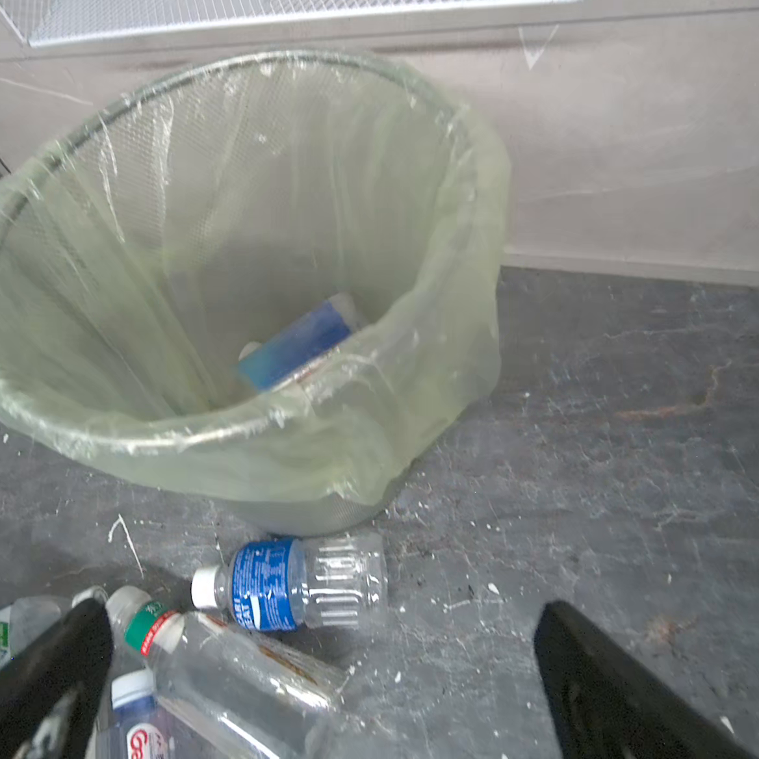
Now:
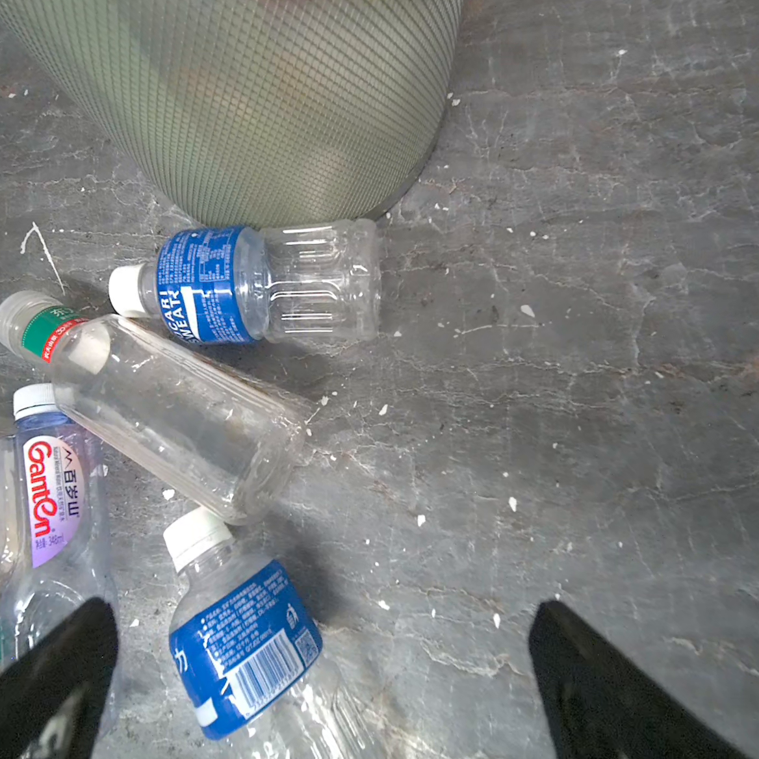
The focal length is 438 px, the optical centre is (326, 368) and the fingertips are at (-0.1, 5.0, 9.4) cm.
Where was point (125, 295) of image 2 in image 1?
[203, 593]
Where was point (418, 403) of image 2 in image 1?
[423, 670]
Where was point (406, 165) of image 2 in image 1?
[396, 483]
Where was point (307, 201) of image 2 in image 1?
[331, 514]
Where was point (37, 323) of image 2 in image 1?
[136, 620]
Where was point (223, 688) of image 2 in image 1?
out of view
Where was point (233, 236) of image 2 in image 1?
[285, 555]
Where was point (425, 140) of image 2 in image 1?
[409, 459]
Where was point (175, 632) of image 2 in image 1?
out of view
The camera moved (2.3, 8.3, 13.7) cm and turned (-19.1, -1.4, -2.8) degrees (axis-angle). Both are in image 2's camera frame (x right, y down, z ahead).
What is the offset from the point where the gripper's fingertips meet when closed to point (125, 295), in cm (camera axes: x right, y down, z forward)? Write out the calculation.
In image 1: (203, 593)
Lens distortion: small, but non-square pixels can throw off triangulation
Estimated depth ≈ 26.0 cm
Right of the camera ≈ -11.9 cm
Down from the camera ≈ -4.0 cm
Offset = (right, down, depth) - fingertips = (-11.9, -4.0, 26.0) - (-0.1, 5.0, 9.4) = (-11.8, -9.0, 16.6) cm
Would the fingertips close on that exact spot? no
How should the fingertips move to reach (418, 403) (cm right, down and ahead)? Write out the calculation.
In image 1: (423, 670)
Lens distortion: small, but non-square pixels can throw off triangulation
Estimated depth ≈ 26.0 cm
Right of the camera = (x - centre x) · depth / focal length = (418 - 326) · 26.0 / 438 = 5.5 cm
Down from the camera = (y - centre y) · depth / focal length = (403 - 368) · 26.0 / 438 = 2.1 cm
Offset = (right, down, depth) - fingertips = (5.5, 2.1, 26.0) - (-0.1, 5.0, 9.4) = (5.6, -2.9, 16.6) cm
Would the fingertips close on that exact spot? no
